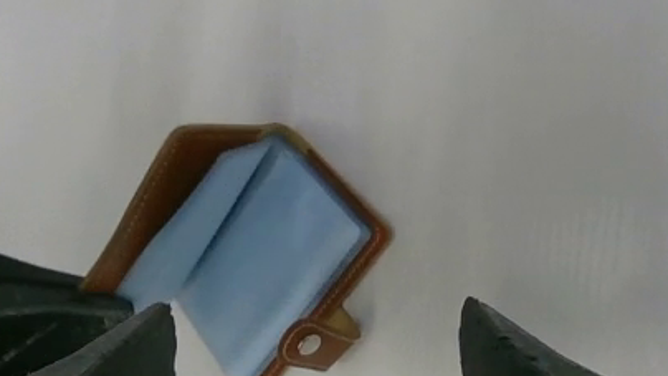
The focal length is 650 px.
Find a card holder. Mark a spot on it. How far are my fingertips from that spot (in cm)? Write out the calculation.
Where the fingertips would meet: pixel (319, 315), depth ≈ 14.9 cm
Card holder: pixel (242, 229), depth ≈ 27.6 cm
Forward = object depth - fingertip depth = 27.6 - 14.9 = 12.7 cm
Right of the fingertips ≈ -3.6 cm
Down from the fingertips ≈ -1.9 cm
Straight-line distance = √(forward² + right² + down²) = √(12.7² + (-3.6)² + (-1.9)²) = 13.3 cm
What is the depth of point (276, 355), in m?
0.276
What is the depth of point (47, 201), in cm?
39.4
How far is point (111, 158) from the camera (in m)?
0.363
